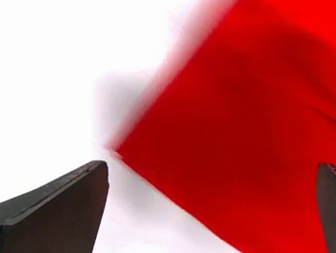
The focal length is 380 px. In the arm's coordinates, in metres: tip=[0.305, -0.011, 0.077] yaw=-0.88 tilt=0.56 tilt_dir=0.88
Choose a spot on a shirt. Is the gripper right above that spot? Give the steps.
Shirt: at (335, 116)
Spot straight below the gripper: (229, 119)
Offset right in the picture ≈ 0.058 m
Offset up in the picture ≈ 0.005 m
Picture right, in the arm's axes = (cos(yaw), sin(yaw)) = (cos(-0.88), sin(-0.88)) = (0.637, -0.771)
Picture up, in the arm's axes = (-sin(yaw), cos(yaw)) = (0.771, 0.637)
Move = offset right × picture right + offset up × picture up = 0.058 × (0.637, -0.771) + 0.005 × (0.771, 0.637) = (0.041, -0.042) m
Goal = tip + move = (0.305, -0.011) + (0.041, -0.042) = (0.346, -0.053) m
Distance to move = √(0.041² + (-0.042)²) = 0.059 m
Lined up (within 0.02 m)? 0.059 ≥ 0.02, so no
